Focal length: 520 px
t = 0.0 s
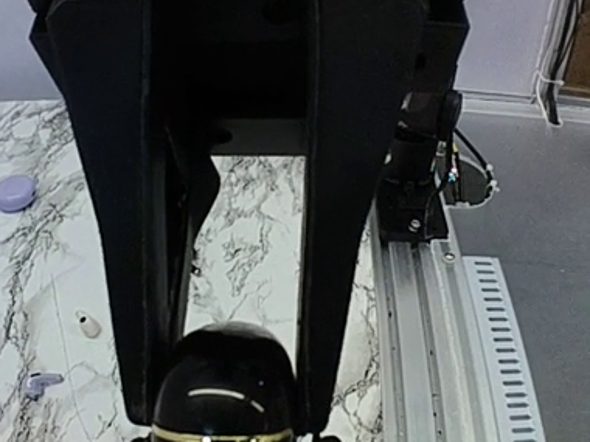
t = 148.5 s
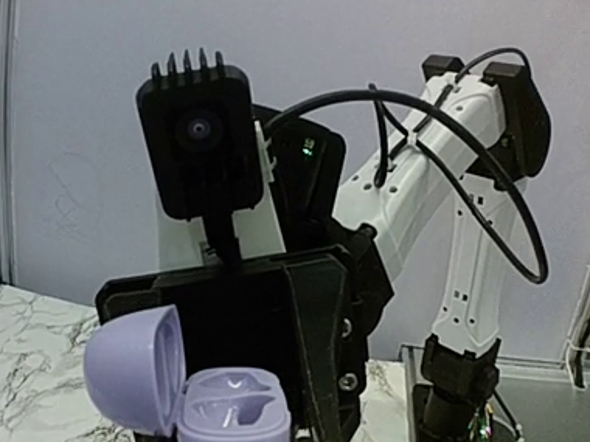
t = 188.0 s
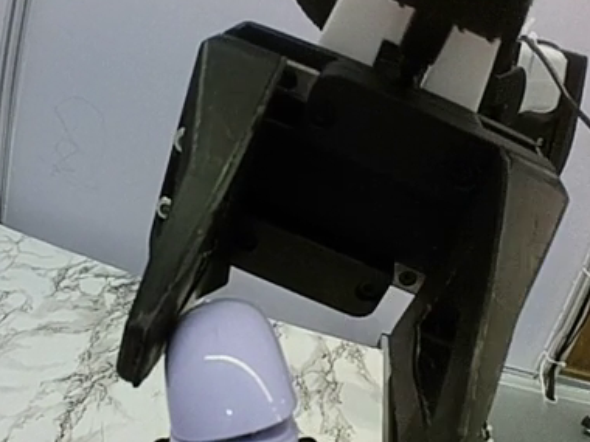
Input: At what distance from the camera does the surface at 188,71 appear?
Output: That's 75.8 cm.
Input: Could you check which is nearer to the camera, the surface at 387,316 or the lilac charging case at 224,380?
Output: The lilac charging case at 224,380 is nearer.
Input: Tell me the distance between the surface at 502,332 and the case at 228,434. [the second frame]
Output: About 80.6 cm, straight-line.
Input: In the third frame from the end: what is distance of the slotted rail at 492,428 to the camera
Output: I'd estimate 35.6 cm.
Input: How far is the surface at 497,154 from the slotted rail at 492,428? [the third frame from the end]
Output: Around 36.3 cm, point to point.
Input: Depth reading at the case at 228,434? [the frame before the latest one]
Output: Close to 8.0 cm.
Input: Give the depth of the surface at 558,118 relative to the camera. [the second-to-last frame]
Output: Roughly 69.1 cm.
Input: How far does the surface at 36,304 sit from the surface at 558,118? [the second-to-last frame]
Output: Best guess: 86.7 cm.
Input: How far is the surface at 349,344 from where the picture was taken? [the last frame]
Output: Estimated at 76.9 cm.
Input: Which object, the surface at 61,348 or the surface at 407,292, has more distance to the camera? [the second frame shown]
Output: I think the surface at 407,292.
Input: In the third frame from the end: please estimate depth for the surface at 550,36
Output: Approximately 65.2 cm.
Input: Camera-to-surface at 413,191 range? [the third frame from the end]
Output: Around 53.1 cm.
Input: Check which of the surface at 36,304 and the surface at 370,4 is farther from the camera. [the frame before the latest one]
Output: The surface at 36,304, by depth.
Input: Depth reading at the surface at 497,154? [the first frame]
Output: Roughly 61.5 cm from the viewpoint.
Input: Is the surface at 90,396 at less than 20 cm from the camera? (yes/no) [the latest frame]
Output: no
